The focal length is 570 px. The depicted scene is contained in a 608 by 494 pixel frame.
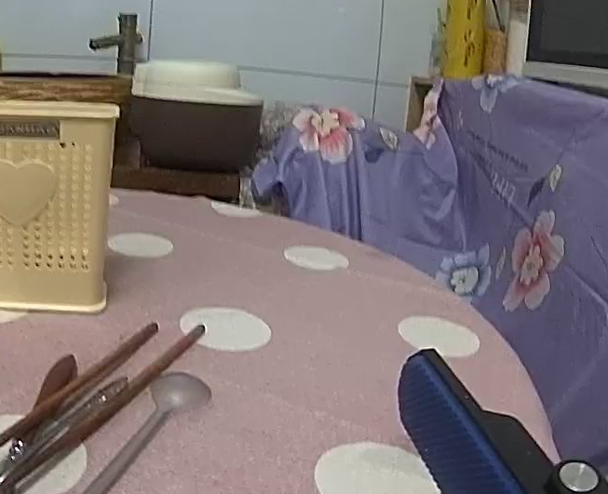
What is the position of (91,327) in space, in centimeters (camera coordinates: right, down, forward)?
(-15.3, 6.1, 39.7)

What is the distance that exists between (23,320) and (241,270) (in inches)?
8.90

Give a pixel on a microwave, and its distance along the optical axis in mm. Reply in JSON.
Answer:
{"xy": [601, 15], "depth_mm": 858}

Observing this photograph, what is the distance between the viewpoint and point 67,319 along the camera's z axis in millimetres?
401

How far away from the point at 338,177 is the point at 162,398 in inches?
27.51

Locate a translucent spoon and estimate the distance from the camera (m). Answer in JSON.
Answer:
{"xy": [130, 452], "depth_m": 0.275}

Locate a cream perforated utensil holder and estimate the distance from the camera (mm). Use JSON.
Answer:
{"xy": [23, 210], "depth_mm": 378}

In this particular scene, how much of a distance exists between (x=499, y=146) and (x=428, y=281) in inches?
22.47

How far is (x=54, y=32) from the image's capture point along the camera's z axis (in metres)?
1.239

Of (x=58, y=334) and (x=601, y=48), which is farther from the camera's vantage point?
(x=601, y=48)

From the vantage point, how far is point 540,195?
878 mm

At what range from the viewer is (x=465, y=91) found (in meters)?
1.187

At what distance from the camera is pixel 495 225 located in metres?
1.021

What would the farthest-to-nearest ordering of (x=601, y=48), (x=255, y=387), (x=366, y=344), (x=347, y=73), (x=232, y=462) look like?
(x=347, y=73) → (x=601, y=48) → (x=366, y=344) → (x=255, y=387) → (x=232, y=462)

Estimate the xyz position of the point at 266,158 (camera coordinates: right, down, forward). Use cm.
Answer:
(-6.6, -16.0, 103.1)

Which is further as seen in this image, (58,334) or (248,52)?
(248,52)

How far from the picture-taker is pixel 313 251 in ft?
2.084

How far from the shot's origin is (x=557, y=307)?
767mm

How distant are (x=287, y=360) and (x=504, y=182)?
742 millimetres

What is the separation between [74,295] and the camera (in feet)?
1.360
